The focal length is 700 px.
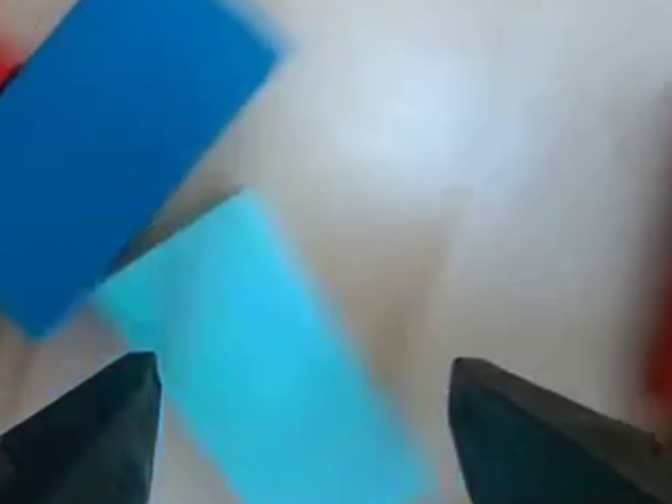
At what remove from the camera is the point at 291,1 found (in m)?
0.123

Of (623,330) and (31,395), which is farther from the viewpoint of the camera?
(623,330)

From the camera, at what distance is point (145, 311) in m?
0.111

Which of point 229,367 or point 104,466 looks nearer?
point 104,466

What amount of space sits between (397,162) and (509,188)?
0.021 metres

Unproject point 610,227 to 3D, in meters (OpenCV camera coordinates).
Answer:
(0.050, -0.004, 0.138)

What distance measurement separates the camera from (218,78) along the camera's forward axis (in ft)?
0.351

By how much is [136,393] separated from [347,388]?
0.041m

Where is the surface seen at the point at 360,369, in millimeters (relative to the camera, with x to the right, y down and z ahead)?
(4, 22, 131)

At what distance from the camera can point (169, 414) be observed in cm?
12.4

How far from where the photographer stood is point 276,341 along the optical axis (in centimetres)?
11.5

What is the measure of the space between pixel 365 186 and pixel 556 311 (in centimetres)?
4.3

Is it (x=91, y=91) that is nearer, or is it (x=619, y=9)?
(x=91, y=91)

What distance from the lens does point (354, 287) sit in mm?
129

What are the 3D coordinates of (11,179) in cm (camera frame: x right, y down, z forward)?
(-5.0, -1.1, 10.2)

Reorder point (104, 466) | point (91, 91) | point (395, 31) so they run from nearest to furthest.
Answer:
1. point (104, 466)
2. point (91, 91)
3. point (395, 31)

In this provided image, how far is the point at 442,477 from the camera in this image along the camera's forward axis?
0.445 feet

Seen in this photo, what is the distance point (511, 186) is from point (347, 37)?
0.040 meters

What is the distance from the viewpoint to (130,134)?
10.5cm

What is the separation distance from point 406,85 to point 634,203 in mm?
49

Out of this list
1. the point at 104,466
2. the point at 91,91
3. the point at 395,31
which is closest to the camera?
the point at 104,466

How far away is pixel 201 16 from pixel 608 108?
3.01 inches

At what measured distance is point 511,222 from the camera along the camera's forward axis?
134 millimetres
